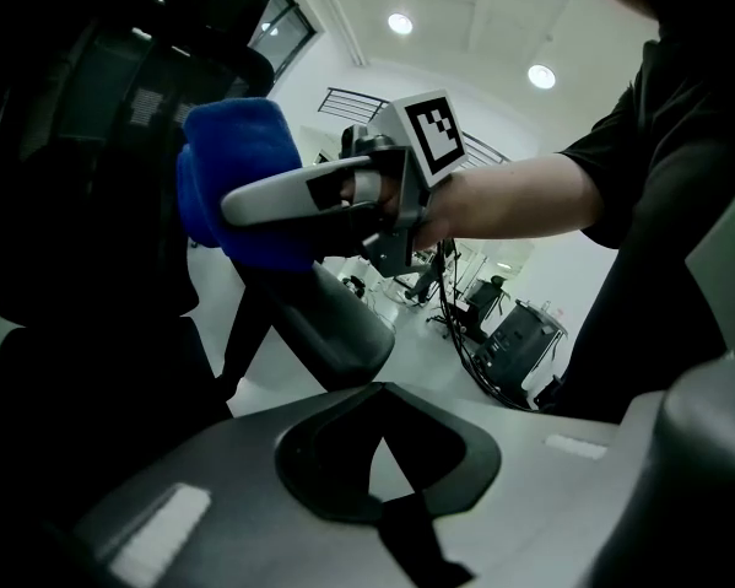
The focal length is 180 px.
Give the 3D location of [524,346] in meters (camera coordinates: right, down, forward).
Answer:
(1.517, 0.517, 1.411)

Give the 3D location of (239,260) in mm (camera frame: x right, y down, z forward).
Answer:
(-89, -23, 116)

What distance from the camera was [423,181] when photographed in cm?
11.7

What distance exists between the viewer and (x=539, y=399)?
3.986ft

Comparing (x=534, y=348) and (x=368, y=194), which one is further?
(x=534, y=348)

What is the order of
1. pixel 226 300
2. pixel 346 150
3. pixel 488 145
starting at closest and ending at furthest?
1. pixel 346 150
2. pixel 226 300
3. pixel 488 145

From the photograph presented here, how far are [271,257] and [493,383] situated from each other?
221.4 cm

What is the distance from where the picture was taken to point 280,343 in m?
1.11

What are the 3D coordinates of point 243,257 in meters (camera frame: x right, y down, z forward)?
(-0.085, -0.025, 0.115)

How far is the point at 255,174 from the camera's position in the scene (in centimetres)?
10.1

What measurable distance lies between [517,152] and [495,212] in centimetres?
477.5

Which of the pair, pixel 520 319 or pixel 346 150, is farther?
pixel 520 319

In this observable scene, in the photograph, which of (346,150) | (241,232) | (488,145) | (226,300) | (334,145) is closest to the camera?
(241,232)

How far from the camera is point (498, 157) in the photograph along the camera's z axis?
269.4cm

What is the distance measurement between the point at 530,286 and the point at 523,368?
6.261 feet

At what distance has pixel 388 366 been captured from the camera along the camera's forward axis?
1.36m

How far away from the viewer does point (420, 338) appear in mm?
2038

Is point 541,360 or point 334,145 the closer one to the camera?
point 541,360

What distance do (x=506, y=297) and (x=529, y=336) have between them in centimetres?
169.0

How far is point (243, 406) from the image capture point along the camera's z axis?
26.55 inches

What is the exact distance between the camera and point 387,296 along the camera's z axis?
2.73 meters

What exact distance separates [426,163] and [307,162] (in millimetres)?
5700

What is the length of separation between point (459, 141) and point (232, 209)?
175 mm
